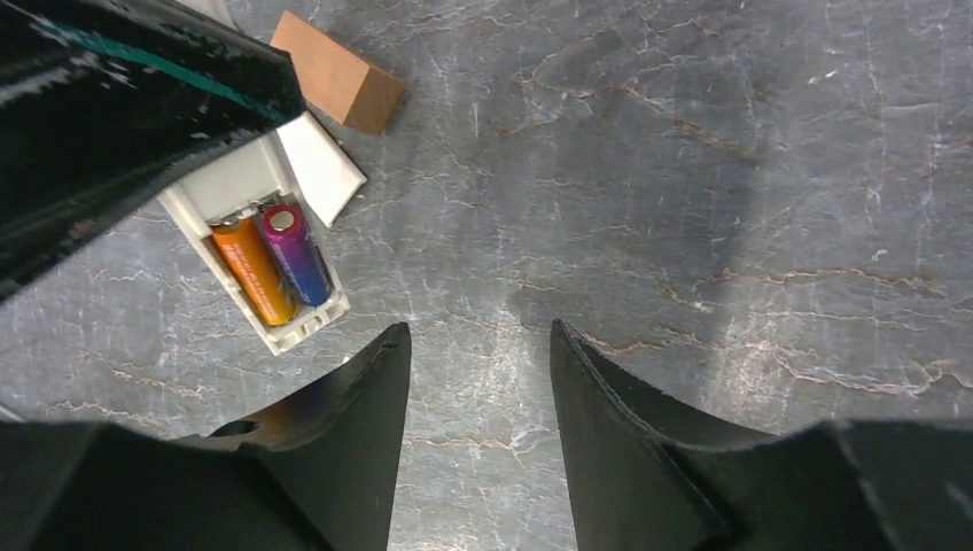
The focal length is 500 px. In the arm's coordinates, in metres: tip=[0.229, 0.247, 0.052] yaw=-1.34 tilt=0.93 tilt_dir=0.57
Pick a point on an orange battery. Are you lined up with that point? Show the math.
Orange battery: at (238, 240)
Going straight down, the gripper lands at: (526, 319)
Error right in the image ~ -0.042 m
Error up in the image ~ 0.027 m
Image right, in the arm's axes = (cos(yaw), sin(yaw)) = (cos(-1.34), sin(-1.34)) = (0.229, -0.973)
Image up, in the arm's axes = (-sin(yaw), cos(yaw)) = (0.973, 0.229)
Move = error right * image right + error up * image up = -0.042 * (0.229, -0.973) + 0.027 * (0.973, 0.229) = (0.017, 0.047) m
New position = tip + move = (0.229, 0.247) + (0.017, 0.047) = (0.246, 0.294) m
Distance to move = sqrt(0.017**2 + 0.047**2) = 0.050 m
Lined up (within 0.02 m)? 0.050 >= 0.02, so no
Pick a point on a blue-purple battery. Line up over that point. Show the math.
Blue-purple battery: at (281, 220)
Going straight down, the gripper lands at: (526, 319)
Error right in the image ~ -0.036 m
Error up in the image ~ 0.032 m
Image right, in the arm's axes = (cos(yaw), sin(yaw)) = (cos(-1.34), sin(-1.34)) = (0.229, -0.973)
Image up, in the arm's axes = (-sin(yaw), cos(yaw)) = (0.973, 0.229)
Move = error right * image right + error up * image up = -0.036 * (0.229, -0.973) + 0.032 * (0.973, 0.229) = (0.023, 0.042) m
New position = tip + move = (0.229, 0.247) + (0.023, 0.042) = (0.252, 0.289) m
Distance to move = sqrt(0.023**2 + 0.042**2) = 0.048 m
Lined up before the move (within 0.02 m)? 0.048 >= 0.02, so no
